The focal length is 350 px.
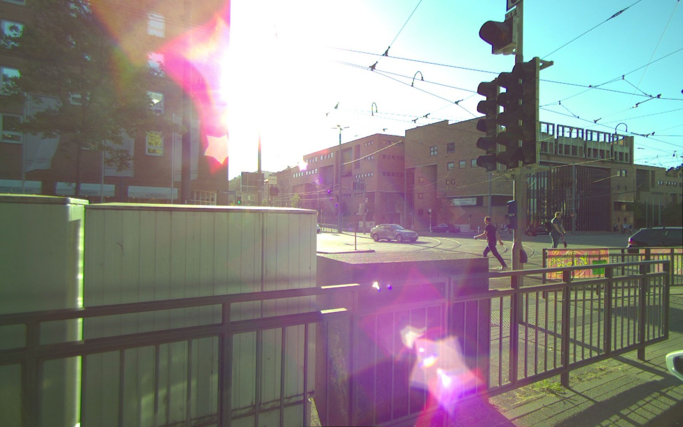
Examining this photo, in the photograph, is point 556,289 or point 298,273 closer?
point 556,289

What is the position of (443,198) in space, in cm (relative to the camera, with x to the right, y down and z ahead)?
(1784, -297, 6293)

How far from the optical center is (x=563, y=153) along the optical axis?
70670mm

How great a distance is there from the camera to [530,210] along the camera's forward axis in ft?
214

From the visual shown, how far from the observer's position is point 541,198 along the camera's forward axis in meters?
65.0

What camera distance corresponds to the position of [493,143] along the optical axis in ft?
17.0

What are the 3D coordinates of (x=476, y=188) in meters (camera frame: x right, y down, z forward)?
(24.25, -4.77, 63.98)

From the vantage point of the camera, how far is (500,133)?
4910mm

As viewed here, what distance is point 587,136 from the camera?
7202cm

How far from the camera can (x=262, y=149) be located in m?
32.6

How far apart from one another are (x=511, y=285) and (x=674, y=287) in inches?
140

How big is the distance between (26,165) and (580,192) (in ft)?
254

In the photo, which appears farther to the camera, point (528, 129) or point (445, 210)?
point (445, 210)

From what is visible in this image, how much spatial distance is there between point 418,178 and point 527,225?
24177 mm

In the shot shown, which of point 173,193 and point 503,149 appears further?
point 173,193

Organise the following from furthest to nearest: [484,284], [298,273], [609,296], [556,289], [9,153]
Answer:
[9,153] > [298,273] > [484,284] > [556,289] > [609,296]

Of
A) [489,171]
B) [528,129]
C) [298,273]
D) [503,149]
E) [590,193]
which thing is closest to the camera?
[528,129]

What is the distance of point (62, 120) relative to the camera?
1238 cm

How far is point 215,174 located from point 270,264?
690 inches

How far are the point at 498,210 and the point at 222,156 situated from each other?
50.9 metres

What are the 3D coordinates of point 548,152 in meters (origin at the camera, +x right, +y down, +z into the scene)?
(40.28, -12.13, 68.96)

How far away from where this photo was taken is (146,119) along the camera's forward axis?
12735mm

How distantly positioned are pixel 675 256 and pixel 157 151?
28.0 m
